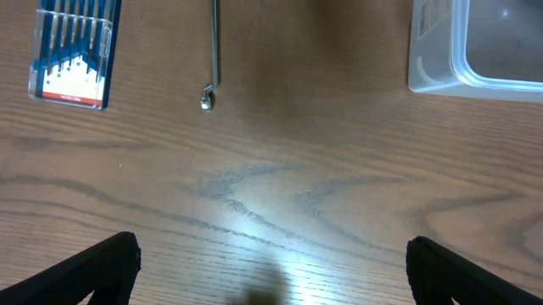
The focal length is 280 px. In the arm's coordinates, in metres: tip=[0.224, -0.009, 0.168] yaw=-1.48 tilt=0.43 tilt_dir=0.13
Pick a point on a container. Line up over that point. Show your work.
Container: pixel (476, 49)
Where the gripper would land: (276, 182)
Error right in the picture ~ 0.192 m
Error up in the picture ~ 0.130 m
Picture right, in the arm's axes = (cos(yaw), sin(yaw)) = (cos(-1.48), sin(-1.48)) = (0.091, -0.996)
Picture up, in the arm's axes = (-sin(yaw), cos(yaw)) = (0.996, 0.091)
Move = error right * picture right + error up * picture up = 0.192 * (0.091, -0.996) + 0.130 * (0.996, 0.091) = (0.147, -0.179) m
Target = tip + move = (0.224, -0.009) + (0.147, -0.179) = (0.371, -0.188) m
Distance to move = sqrt(0.147**2 + (-0.179)**2) = 0.232 m
Lined up before moving (within 0.02 m)? 0.232 >= 0.02, so no
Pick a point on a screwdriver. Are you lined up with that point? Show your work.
Screwdriver: pixel (52, 49)
Where the gripper would land: (276, 182)
Error right in the picture ~ -0.225 m
Error up in the picture ~ 0.131 m
Picture right, in the arm's axes = (cos(yaw), sin(yaw)) = (cos(-1.48), sin(-1.48)) = (0.091, -0.996)
Picture up, in the arm's axes = (-sin(yaw), cos(yaw)) = (0.996, 0.091)
Move = error right * picture right + error up * picture up = -0.225 * (0.091, -0.996) + 0.131 * (0.996, 0.091) = (0.110, 0.236) m
Target = tip + move = (0.224, -0.009) + (0.110, 0.236) = (0.334, 0.227) m
Distance to move = sqrt(0.110**2 + 0.236**2) = 0.260 m
Lined up (within 0.02 m)? 0.260 >= 0.02, so no
